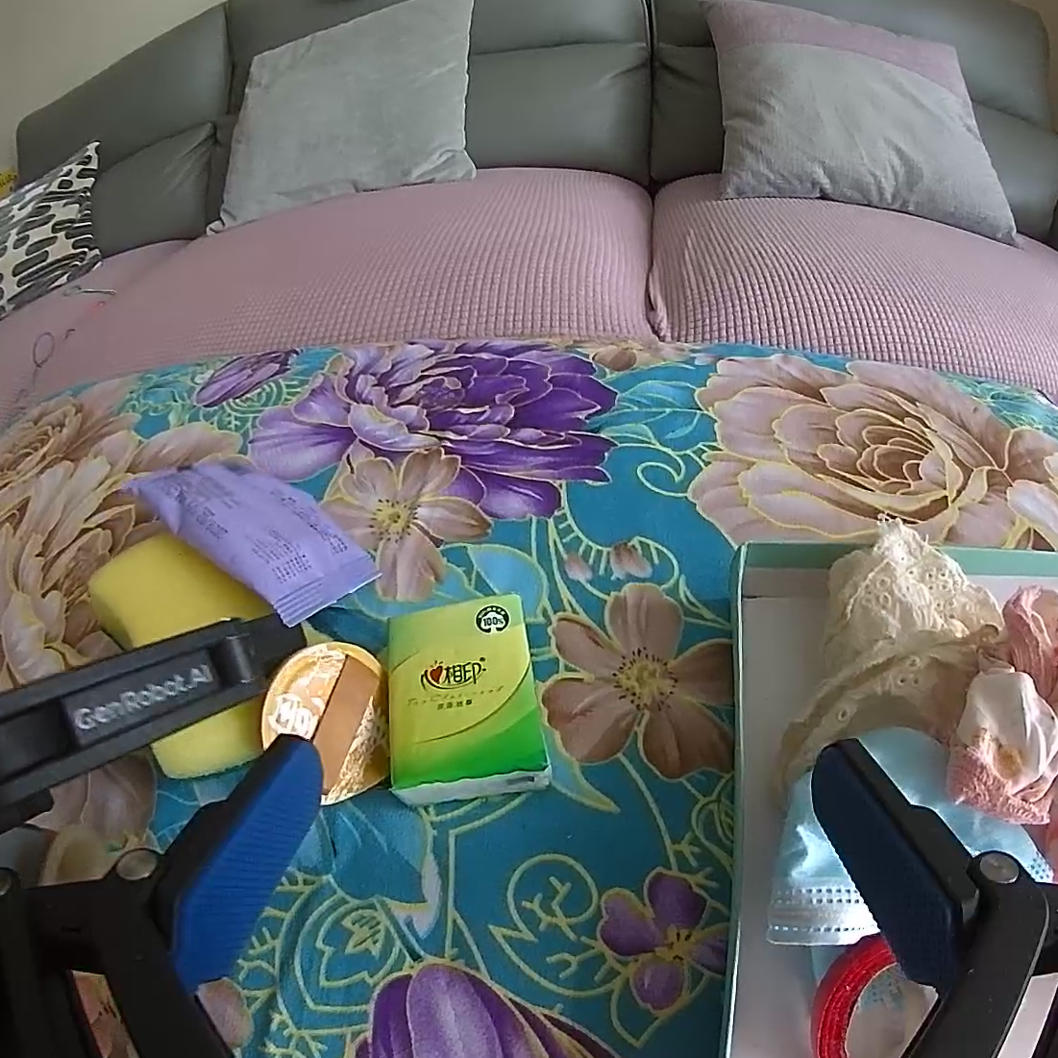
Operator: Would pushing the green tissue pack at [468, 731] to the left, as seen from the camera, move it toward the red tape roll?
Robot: No.
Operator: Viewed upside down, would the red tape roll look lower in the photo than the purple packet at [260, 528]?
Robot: No.
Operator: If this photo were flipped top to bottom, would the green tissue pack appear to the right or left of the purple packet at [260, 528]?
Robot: Right.
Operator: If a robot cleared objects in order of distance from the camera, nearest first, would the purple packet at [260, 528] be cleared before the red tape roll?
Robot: No.
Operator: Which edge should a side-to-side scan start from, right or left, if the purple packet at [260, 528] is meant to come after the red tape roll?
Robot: Right.
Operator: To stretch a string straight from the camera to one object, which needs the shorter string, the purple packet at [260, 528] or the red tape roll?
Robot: The red tape roll.
